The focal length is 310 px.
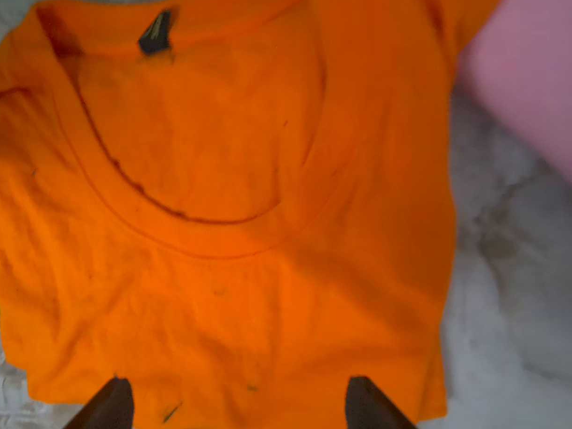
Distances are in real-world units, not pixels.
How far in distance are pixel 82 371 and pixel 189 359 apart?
0.224 ft

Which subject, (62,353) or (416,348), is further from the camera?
(62,353)

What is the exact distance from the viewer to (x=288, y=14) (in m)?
0.125

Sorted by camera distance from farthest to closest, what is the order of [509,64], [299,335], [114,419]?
1. [299,335]
2. [509,64]
3. [114,419]

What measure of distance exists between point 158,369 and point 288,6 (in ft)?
0.554

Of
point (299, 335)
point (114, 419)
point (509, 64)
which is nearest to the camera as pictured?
point (114, 419)

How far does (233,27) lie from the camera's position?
13.1cm

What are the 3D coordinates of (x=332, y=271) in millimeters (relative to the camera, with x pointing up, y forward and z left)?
(-22, 137, -18)

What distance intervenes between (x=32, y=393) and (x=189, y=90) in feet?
0.621

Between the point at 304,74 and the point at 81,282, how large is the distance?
0.149 metres

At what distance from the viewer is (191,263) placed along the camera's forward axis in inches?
5.85

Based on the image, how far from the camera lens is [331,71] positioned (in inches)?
4.87

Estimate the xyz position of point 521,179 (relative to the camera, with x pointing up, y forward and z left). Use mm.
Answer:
(13, 141, -92)

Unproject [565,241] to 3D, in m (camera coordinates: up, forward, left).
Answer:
(-0.010, 0.142, -0.109)

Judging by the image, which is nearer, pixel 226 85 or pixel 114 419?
pixel 114 419

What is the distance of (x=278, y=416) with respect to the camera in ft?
0.485

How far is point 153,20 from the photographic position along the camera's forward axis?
13.5 centimetres

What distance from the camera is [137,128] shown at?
14.6 centimetres

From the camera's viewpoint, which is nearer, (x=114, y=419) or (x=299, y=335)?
(x=114, y=419)

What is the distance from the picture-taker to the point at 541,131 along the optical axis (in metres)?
0.127

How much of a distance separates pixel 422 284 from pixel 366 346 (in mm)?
33

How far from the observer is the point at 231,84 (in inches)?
5.39

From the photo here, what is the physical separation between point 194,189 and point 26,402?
219 millimetres
